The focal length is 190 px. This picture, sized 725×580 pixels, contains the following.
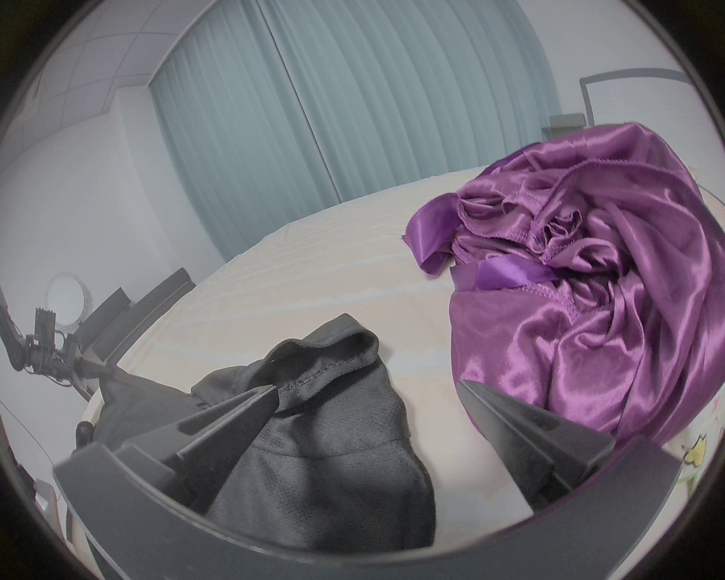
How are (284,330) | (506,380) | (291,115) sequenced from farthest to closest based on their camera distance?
(291,115), (284,330), (506,380)

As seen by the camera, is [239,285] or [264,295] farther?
[239,285]

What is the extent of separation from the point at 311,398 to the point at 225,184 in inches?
82.04

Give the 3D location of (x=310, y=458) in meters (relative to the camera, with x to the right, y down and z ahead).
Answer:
(-0.025, 0.081, 0.074)

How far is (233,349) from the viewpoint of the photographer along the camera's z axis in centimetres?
18.9

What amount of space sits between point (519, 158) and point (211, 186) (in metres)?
2.25

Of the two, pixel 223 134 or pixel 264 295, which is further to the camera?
pixel 223 134

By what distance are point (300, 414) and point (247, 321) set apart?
18.6 cm

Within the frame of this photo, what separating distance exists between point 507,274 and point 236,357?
239 millimetres

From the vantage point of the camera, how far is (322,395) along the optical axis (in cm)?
9.9

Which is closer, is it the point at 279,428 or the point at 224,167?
the point at 279,428

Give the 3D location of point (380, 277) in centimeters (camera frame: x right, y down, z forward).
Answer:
(1.9, -1.3, 20.7)

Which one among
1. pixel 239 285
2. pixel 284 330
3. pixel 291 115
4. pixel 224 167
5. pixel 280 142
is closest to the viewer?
pixel 284 330

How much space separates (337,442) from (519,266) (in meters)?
0.13

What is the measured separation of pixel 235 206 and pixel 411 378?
2.10 metres

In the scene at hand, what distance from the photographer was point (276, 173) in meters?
1.34

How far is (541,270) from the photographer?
3.19 inches

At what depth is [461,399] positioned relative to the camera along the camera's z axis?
0.08 meters

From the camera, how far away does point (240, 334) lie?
0.695 feet

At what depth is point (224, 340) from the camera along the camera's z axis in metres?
0.21

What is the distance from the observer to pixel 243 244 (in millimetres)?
1841

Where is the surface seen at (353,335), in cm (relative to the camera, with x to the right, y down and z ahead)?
(-0.5, 2.5, 10.6)

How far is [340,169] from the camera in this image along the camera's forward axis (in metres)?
1.25
